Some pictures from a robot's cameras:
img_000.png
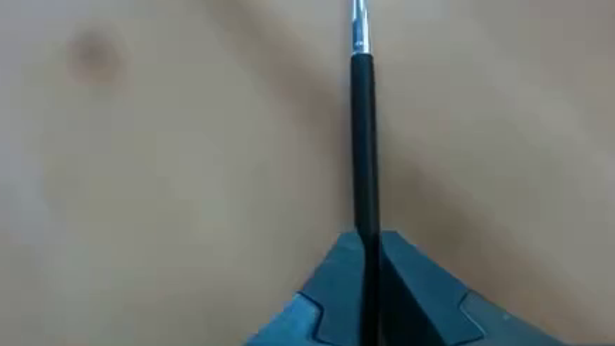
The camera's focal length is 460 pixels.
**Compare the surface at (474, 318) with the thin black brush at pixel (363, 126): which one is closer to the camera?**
Pretty sure it's the surface at (474, 318).

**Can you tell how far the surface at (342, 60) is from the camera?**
Depth: 12.9 centimetres.

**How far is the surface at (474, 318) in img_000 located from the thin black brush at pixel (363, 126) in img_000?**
The distance is about 6.6 centimetres.

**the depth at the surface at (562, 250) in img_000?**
Roughly 10.8 centimetres.

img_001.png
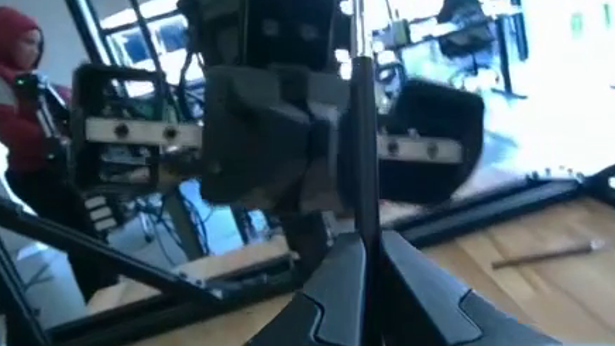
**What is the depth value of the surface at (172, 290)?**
Somewhere near 55.8 centimetres.

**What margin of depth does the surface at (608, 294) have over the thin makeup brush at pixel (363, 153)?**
28.6 centimetres, approximately.

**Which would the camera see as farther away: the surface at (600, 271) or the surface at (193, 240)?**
the surface at (193, 240)

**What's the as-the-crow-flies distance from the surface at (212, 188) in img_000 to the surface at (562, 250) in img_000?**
I get 9.0 centimetres.

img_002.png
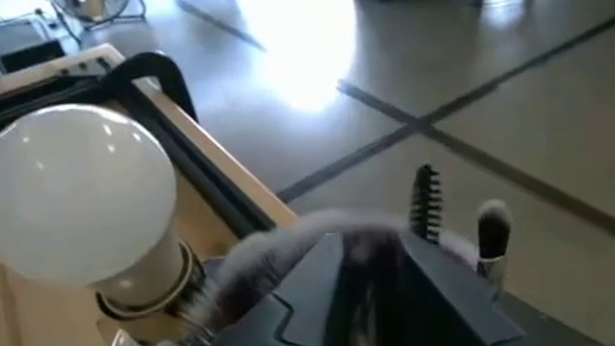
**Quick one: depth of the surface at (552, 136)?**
Depth: 173.4 centimetres.

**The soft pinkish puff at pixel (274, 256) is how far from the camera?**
I'd say 11.5 centimetres.

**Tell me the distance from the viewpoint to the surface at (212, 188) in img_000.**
It's about 12.4 centimetres away.

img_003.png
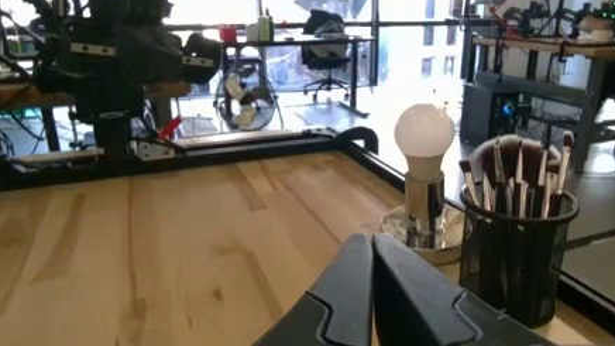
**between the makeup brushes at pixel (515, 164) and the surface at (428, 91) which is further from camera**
It's the surface at (428, 91).

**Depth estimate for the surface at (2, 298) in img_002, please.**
Looks like 29.8 centimetres.

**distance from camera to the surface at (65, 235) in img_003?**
53.5 centimetres, roughly.

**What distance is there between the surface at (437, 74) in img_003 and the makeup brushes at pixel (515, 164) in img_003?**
Around 501.1 centimetres.

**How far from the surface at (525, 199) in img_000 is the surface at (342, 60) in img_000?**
Approximately 6.2 centimetres.

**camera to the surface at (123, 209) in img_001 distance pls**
Roughly 167.5 centimetres from the viewpoint.

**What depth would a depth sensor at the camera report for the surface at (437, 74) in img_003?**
Estimated at 509.1 centimetres.

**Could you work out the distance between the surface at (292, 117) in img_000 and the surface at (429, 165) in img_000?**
approx 3.9 centimetres

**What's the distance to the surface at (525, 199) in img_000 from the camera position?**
It's 11.2 centimetres away.

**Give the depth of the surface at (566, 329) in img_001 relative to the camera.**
The surface at (566, 329) in img_001 sits about 38.0 centimetres away.

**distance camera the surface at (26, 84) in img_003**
The surface at (26, 84) in img_003 sits about 157.7 centimetres away.

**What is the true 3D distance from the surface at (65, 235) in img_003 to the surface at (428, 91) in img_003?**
About 464.3 centimetres apart.

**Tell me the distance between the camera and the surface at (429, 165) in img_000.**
11.8 centimetres, roughly.

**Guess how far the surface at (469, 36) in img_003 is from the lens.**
420.9 centimetres, roughly.

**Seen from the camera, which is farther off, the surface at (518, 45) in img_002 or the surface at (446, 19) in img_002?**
The surface at (446, 19) in img_002 is the farther one.

